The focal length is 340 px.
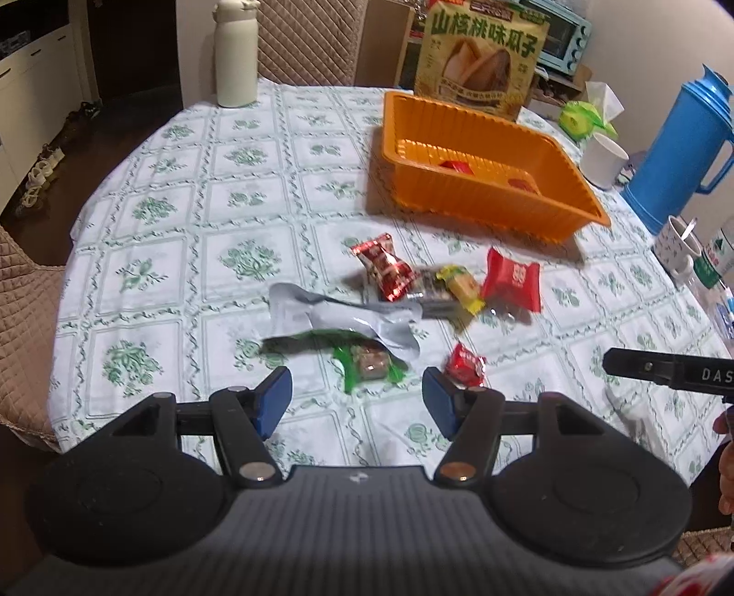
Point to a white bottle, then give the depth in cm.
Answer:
(236,55), 40.2 cm

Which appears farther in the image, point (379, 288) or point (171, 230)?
point (171, 230)

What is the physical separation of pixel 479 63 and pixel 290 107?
312mm

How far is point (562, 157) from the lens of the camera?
15.86 inches

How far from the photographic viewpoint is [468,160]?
455 millimetres

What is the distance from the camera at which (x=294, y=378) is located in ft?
0.75

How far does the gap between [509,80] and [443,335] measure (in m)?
0.46

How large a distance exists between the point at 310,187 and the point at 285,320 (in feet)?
0.57

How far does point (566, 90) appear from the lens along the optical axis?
3.670 feet

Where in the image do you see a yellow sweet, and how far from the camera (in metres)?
(463, 287), 0.258 metres

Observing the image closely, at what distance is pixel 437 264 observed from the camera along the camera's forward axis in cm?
31.5

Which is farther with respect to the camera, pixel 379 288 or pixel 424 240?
pixel 424 240

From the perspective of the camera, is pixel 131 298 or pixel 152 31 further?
pixel 152 31

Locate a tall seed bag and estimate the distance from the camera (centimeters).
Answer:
(481, 55), 42.2 centimeters

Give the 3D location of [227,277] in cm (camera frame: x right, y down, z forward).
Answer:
(-11.0, -1.1, 27.2)

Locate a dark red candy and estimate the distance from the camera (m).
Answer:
(383, 265), 0.257 m

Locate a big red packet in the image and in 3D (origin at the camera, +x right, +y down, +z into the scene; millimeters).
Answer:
[511, 280], at (127, -8, 266)

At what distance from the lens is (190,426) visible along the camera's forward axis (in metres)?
0.08

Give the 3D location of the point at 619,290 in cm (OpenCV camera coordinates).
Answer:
(33.2, 0.0, 34.3)

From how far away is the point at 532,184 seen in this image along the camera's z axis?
17.75 inches

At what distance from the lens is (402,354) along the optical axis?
0.24 metres

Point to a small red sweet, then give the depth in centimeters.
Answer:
(468,365), 23.4 centimeters

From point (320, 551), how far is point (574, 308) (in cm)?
35.8
